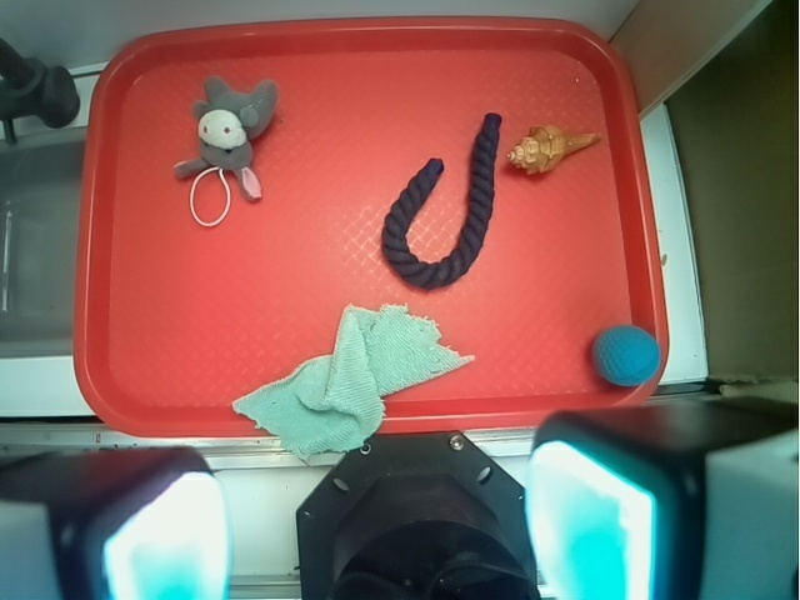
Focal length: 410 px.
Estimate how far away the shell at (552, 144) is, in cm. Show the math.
True size ≈ 2.7 cm
Edges: (540, 126), (561, 159)
Size in pixels = √((561 - 540)² + (159 - 126)²) = 39 px
Depth = focal length · true size / size in pixels = 410 · 2.7 / 39 = 28.4 cm
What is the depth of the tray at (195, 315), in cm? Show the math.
True size ≈ 39.6 cm
Edges: (80, 232), (652, 219)
Size in pixels = √((652 - 80)² + (232 - 219)²) = 572 px
Depth = focal length · true size / size in pixels = 410 · 39.6 / 572 = 28.4 cm
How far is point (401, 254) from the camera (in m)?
0.28
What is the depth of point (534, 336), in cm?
28.4
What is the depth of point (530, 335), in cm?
28.4
